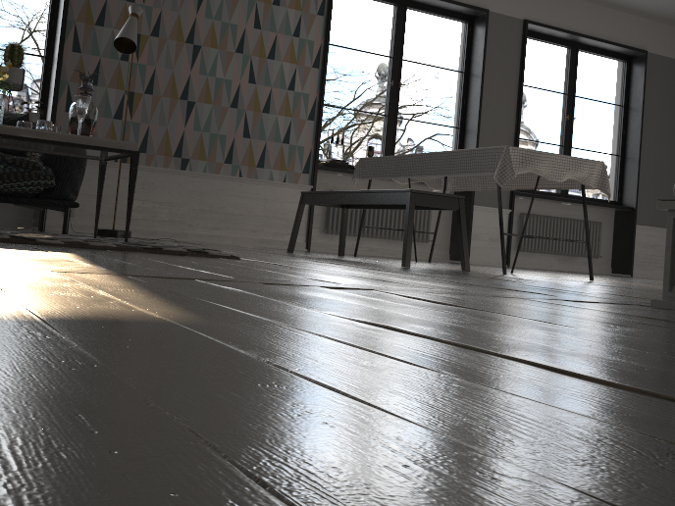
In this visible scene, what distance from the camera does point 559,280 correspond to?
4931mm

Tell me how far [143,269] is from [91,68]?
5155mm

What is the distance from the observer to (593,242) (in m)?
9.80

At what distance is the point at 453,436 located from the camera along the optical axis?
1.86ft

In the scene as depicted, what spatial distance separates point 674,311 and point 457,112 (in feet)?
22.0

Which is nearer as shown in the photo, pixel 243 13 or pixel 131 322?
pixel 131 322

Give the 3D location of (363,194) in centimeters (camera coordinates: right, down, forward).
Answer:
(17, -38, 558)

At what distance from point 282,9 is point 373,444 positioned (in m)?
7.57

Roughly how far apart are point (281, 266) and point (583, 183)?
9.41 ft

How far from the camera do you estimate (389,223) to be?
8604 millimetres

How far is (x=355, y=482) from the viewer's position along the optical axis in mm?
436

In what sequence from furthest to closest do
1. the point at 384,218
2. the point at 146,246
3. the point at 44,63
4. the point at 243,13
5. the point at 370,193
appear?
the point at 384,218, the point at 243,13, the point at 44,63, the point at 370,193, the point at 146,246

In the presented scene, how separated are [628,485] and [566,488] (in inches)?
1.7

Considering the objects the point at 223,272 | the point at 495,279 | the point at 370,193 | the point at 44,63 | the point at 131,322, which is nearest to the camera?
the point at 131,322

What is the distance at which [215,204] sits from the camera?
7.53m

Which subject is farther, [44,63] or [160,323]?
[44,63]

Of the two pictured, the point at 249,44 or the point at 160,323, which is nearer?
the point at 160,323

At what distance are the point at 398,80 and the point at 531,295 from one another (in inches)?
242

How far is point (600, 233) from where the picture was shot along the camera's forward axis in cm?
985

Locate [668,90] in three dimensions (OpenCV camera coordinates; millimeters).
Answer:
(3917, -1915, 10005)

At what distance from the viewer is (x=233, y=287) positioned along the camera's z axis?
5.97 feet

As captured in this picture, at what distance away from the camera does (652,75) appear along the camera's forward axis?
9.88m

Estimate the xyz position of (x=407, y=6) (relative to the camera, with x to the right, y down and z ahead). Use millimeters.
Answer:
(703, -2475, 8535)
